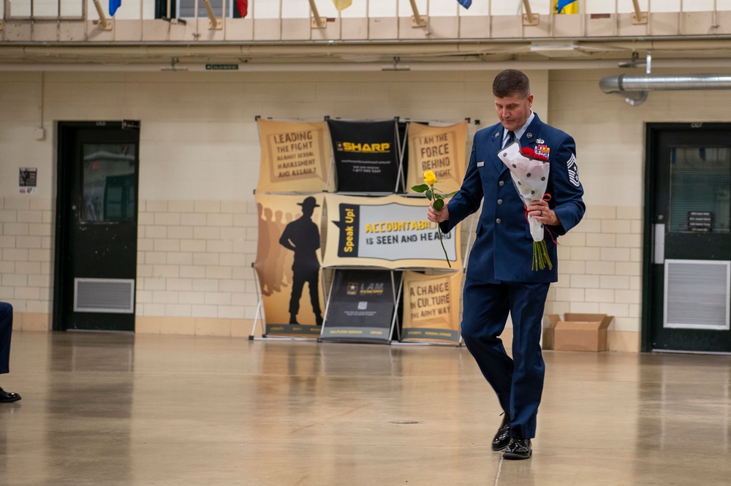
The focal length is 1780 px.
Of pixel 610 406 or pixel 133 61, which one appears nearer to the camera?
pixel 610 406

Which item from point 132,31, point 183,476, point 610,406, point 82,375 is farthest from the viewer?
point 132,31

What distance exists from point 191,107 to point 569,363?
6.01 m

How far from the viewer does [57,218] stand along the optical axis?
2014 cm

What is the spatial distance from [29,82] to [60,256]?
6.60 ft

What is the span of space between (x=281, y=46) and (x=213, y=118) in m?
2.57

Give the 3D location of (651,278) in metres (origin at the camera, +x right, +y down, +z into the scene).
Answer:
(2.94, 0.36, 18.29)

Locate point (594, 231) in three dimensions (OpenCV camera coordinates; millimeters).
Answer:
(2363, -121, 18351)

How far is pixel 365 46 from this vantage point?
16.8 meters

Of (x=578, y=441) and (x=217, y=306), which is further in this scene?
(x=217, y=306)

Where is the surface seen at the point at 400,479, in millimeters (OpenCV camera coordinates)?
(139, 924, 6963)

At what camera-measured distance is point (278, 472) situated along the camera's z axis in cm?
713

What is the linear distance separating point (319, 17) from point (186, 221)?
389 cm

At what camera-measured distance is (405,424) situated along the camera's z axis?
9.39 m

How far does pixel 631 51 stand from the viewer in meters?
16.5

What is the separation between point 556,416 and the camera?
33.0 ft

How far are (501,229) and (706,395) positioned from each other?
4881 mm

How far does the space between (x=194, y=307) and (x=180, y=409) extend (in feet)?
30.9

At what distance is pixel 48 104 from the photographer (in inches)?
791

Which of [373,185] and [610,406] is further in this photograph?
[373,185]

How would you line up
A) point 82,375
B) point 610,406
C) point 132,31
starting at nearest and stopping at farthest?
point 610,406
point 82,375
point 132,31

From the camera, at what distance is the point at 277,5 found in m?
19.0

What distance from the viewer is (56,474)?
23.1ft
